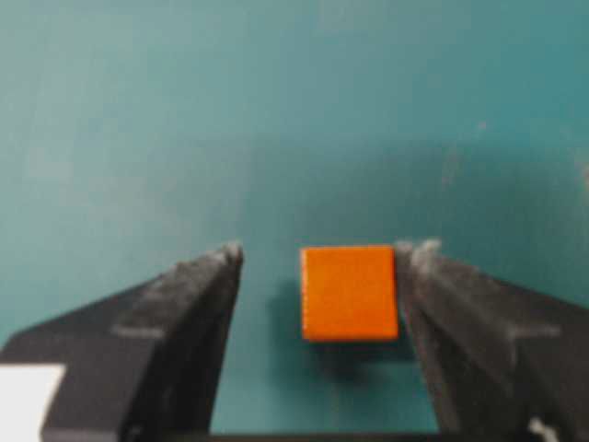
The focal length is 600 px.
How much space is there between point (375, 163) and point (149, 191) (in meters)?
0.068

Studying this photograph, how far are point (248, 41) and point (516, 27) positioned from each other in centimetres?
8.1

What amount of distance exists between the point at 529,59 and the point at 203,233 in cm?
10.9

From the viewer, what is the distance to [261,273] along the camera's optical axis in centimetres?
17.2

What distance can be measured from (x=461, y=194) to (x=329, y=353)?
5.8 centimetres

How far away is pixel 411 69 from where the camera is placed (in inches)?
7.09

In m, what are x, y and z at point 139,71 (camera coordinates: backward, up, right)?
(-0.190, 0.050, -0.048)

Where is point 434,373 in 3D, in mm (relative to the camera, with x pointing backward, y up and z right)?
(-135, -33, 33)

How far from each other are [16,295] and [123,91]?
0.071 metres

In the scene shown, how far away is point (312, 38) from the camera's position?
0.610 ft

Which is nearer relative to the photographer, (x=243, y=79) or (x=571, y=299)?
(x=571, y=299)

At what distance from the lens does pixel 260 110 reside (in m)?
0.183

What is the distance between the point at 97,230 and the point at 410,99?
0.335 feet

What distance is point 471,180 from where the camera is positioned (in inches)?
6.74

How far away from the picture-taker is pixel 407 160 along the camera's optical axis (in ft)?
0.572

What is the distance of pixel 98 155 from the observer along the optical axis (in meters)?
0.186

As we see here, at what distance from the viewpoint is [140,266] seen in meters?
0.177

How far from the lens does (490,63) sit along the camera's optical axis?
178 millimetres

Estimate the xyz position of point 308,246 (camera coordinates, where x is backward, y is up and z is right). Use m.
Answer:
(-0.172, -0.005, 0.005)
